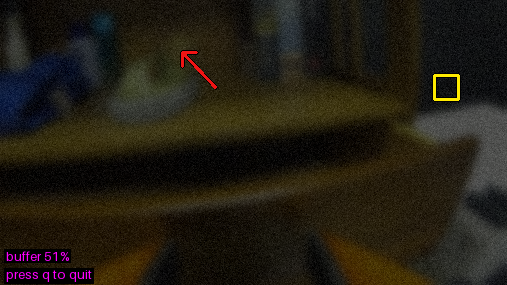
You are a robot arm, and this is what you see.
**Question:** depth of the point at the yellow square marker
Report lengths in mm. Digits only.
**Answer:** 946

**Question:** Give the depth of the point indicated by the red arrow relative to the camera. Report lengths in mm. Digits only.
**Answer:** 453

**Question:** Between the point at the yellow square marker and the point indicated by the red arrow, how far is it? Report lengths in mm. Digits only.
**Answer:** 1010

